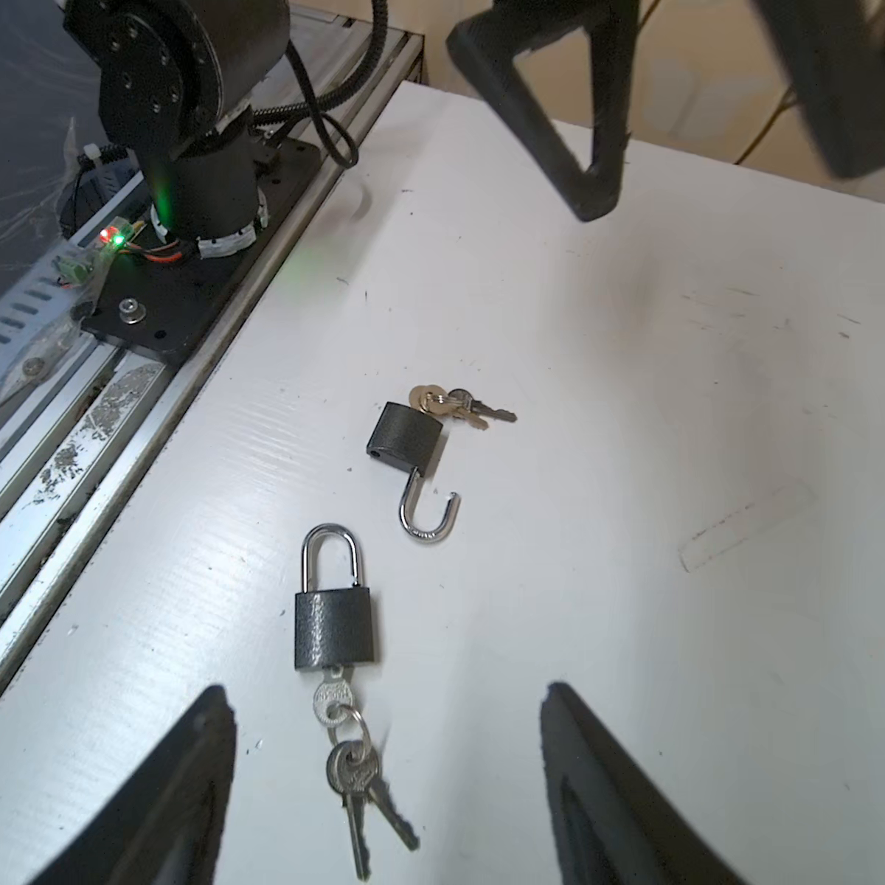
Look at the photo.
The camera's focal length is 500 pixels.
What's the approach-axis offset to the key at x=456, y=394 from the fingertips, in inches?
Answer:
7.5in
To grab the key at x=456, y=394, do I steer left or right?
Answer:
Right
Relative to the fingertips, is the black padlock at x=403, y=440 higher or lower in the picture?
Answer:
Higher
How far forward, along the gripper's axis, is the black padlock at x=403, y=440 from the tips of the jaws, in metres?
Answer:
0.158m
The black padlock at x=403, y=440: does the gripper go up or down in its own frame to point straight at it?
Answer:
Down
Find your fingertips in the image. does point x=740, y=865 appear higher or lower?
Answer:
Lower
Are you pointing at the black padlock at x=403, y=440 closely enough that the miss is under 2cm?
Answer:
No
